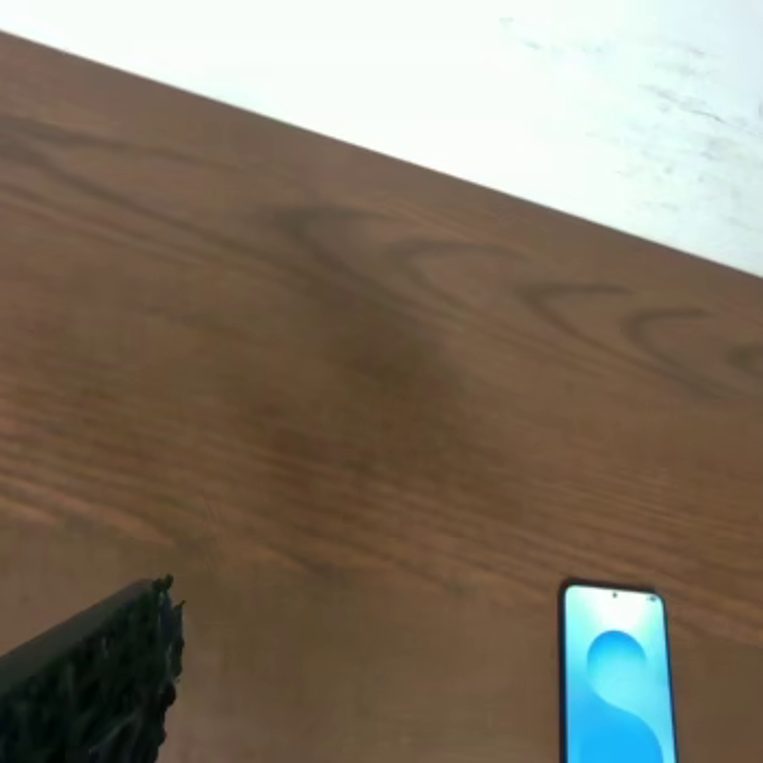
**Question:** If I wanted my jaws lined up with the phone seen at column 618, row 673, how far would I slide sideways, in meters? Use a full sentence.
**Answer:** The side offset from the fingertips to the phone seen at column 618, row 673 works out to 0.083 meters to the right.

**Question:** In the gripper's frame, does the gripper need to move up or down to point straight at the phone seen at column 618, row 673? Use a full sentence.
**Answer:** In gripper coordinates, pointing straight at the phone seen at column 618, row 673 requires the gripper to move down.

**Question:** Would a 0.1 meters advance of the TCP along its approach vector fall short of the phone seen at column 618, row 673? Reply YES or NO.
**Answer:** YES

